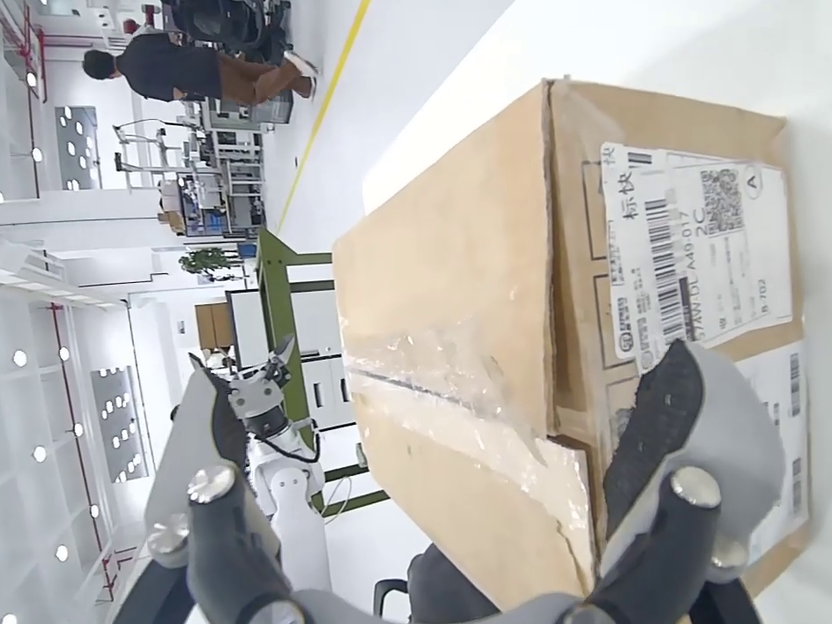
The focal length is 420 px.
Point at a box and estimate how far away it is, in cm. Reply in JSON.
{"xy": [482, 291], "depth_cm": 18.1}
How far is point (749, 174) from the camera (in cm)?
17.9
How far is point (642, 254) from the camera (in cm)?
15.0
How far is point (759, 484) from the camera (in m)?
0.074
